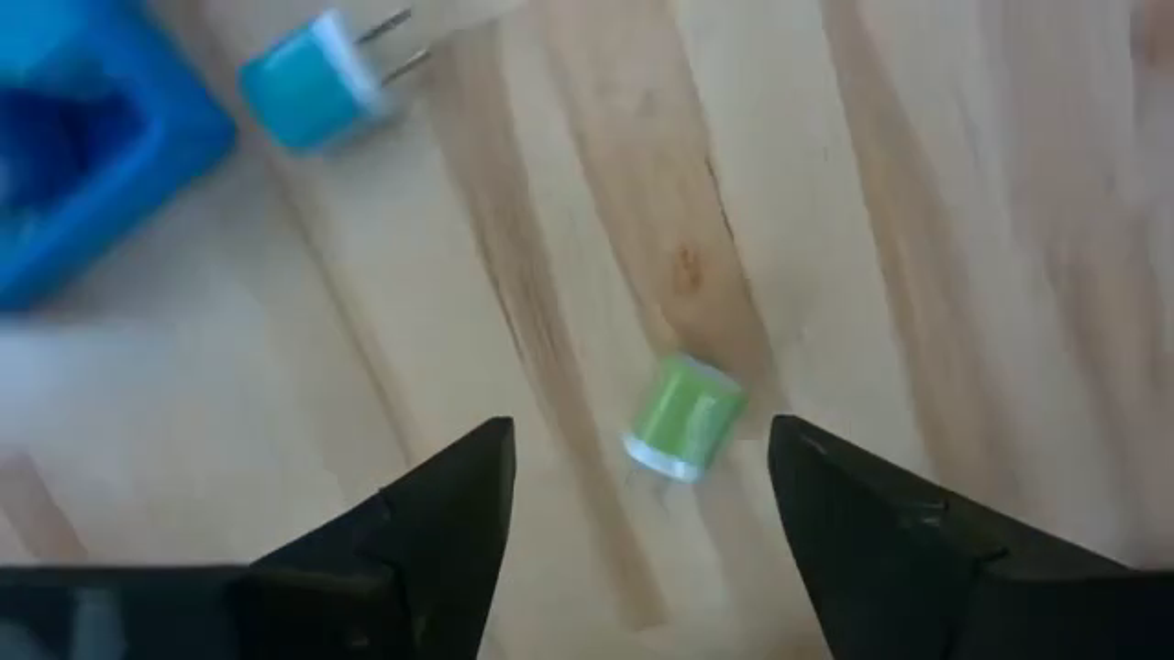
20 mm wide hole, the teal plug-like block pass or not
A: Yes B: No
B
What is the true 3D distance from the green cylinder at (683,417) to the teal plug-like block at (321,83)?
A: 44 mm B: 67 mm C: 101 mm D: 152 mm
D
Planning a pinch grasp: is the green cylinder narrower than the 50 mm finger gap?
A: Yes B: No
A
